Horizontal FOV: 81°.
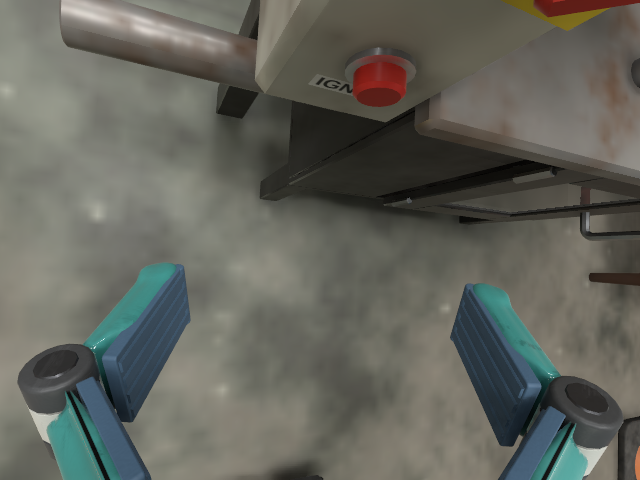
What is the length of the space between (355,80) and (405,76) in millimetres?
22

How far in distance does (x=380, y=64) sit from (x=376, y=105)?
0.022 metres

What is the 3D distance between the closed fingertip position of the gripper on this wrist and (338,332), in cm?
66.7

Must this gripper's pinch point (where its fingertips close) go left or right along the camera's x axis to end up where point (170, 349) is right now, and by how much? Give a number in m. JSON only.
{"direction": "left", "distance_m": 0.049}

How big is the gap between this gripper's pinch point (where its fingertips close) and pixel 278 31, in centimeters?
11.8

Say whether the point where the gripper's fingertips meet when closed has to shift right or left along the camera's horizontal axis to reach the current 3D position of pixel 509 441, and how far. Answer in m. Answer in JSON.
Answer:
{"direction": "right", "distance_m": 0.050}

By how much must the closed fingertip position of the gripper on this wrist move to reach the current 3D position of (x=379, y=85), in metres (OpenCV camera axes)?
(0.024, -0.087, 0.024)

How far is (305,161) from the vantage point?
494 mm

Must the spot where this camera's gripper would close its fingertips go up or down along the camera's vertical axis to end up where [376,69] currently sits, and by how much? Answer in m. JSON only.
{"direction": "up", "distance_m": 0.094}

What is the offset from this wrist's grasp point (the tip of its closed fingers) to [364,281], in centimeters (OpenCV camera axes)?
(9.5, 6.8, 67.2)

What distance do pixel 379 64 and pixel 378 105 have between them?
0.87 inches

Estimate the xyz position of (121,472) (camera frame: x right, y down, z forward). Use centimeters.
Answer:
(-3.5, 4.1, 6.7)

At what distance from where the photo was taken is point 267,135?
728 mm

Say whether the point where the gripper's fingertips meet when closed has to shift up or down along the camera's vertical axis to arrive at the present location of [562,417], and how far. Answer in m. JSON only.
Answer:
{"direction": "down", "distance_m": 0.017}

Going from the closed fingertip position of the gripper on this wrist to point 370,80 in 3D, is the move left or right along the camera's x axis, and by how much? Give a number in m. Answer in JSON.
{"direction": "right", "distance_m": 0.020}

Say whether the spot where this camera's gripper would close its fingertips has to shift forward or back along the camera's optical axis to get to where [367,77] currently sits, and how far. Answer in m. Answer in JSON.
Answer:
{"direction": "forward", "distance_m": 0.025}

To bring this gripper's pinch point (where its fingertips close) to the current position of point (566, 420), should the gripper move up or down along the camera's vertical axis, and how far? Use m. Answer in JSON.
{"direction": "down", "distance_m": 0.019}

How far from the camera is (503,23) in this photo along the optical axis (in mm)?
135

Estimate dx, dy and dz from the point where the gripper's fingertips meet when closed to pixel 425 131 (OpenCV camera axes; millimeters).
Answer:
(57, -81, 71)

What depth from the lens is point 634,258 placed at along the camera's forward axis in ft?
3.980
